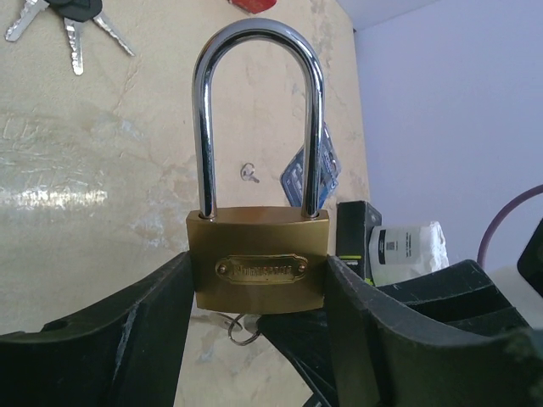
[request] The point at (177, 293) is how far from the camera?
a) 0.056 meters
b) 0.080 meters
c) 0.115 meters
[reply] c
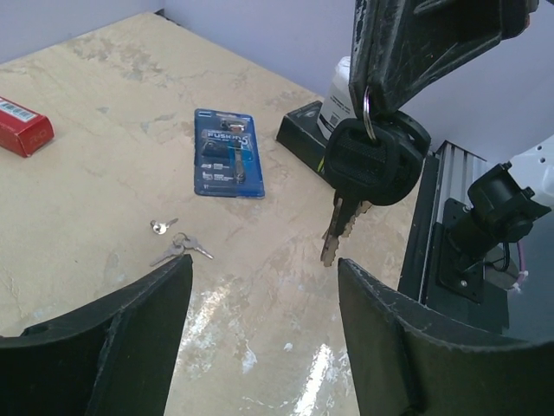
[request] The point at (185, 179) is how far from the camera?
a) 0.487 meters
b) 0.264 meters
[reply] a
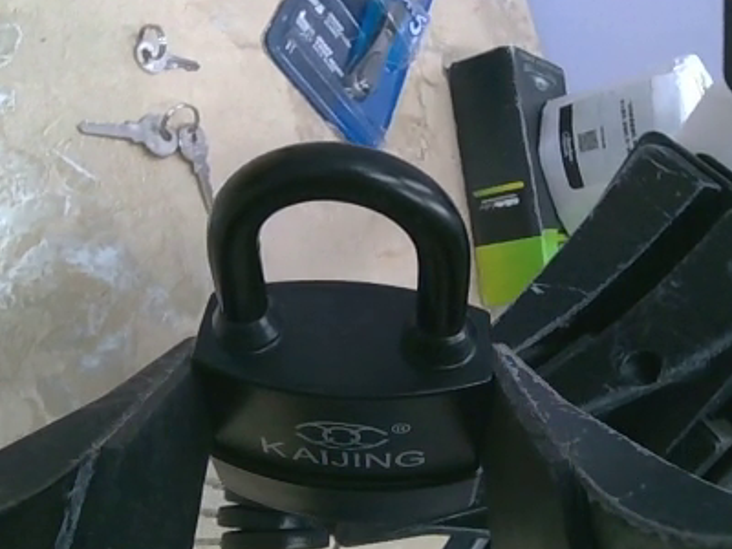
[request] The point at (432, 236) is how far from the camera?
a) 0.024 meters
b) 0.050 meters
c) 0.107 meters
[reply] c
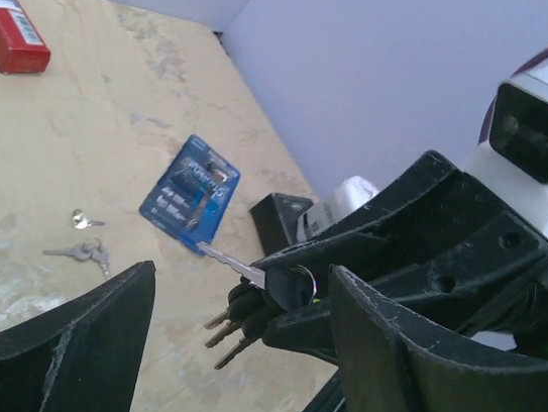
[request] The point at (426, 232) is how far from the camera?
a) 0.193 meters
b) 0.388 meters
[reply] a
